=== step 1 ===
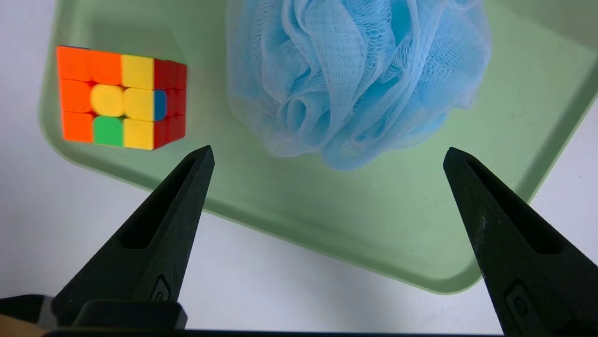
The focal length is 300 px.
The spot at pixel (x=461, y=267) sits 0.270 m from the camera.
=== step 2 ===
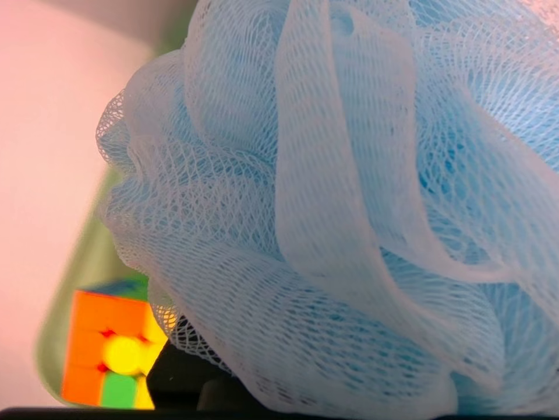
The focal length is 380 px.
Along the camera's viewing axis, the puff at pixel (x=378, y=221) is 0.059 m out.
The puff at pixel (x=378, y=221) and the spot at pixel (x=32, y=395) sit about 0.291 m from each other.
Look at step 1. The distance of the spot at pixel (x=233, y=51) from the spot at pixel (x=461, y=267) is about 0.261 m.
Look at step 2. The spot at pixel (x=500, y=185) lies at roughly 0.057 m from the camera.
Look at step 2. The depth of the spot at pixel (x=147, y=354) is 0.189 m.
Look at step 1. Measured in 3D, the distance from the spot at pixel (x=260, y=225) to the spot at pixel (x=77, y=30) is 0.199 m.
